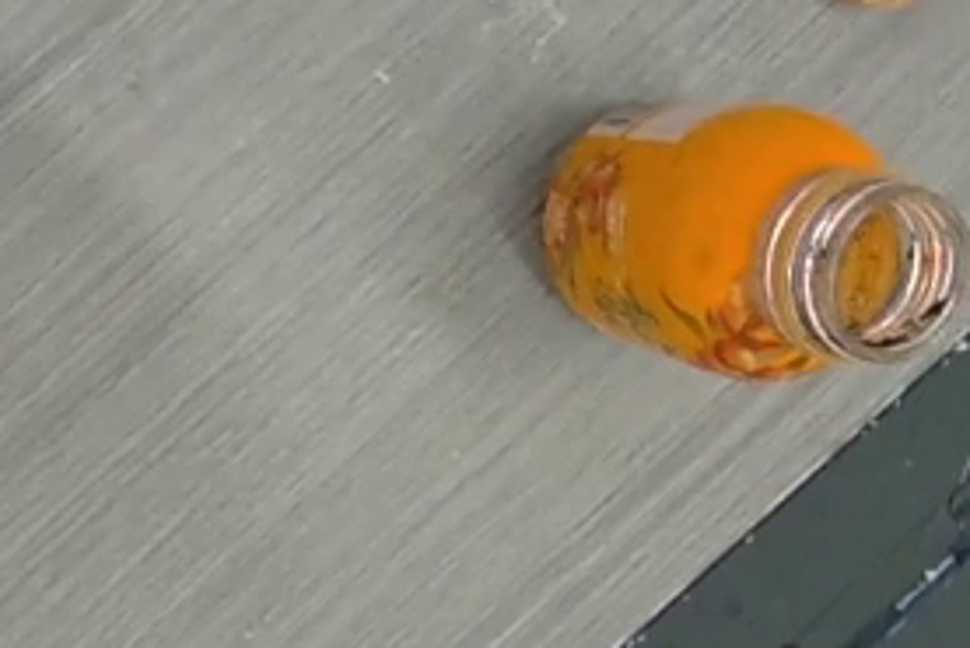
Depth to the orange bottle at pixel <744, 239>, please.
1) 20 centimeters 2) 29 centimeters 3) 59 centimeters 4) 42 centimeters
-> 2) 29 centimeters
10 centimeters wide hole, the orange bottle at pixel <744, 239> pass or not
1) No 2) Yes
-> 2) Yes
